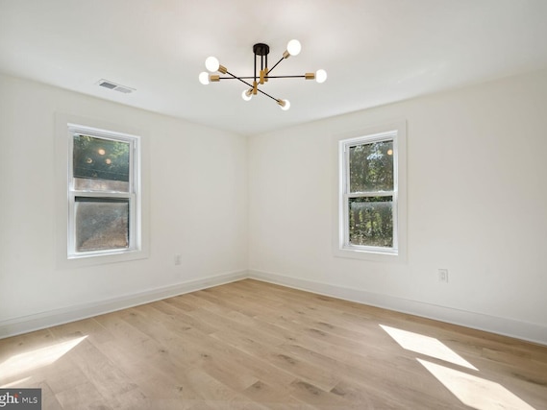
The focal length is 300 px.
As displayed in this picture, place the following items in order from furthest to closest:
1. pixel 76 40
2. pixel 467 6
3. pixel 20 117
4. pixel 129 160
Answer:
pixel 129 160 → pixel 20 117 → pixel 76 40 → pixel 467 6

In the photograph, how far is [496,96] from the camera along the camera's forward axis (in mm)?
2831

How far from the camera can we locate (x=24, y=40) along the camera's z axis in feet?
7.60

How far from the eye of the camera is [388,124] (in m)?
3.56

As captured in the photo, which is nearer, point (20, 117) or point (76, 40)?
point (76, 40)

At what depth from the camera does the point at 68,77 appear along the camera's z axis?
2.93 m

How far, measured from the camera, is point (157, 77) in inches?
115

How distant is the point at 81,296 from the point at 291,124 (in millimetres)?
3444

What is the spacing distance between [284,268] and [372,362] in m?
2.45

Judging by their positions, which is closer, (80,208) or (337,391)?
(337,391)

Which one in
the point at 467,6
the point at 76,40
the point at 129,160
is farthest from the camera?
the point at 129,160

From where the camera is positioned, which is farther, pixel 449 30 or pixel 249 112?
pixel 249 112

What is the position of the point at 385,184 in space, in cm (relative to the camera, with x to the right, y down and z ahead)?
(141, -25, 370)

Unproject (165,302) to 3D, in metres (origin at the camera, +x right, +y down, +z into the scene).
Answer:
(-1.36, 1.24, 3.81)

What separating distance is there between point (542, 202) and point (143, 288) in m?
4.41

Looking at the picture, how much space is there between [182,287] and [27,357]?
189 centimetres

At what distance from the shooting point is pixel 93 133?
3545 mm

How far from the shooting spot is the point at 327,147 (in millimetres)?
4158

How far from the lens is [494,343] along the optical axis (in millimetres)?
2591

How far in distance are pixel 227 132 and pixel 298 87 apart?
2.08m

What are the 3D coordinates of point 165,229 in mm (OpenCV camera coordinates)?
(-1465, 329, 4103)

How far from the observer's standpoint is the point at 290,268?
15.0ft

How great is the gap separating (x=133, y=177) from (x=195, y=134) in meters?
1.11
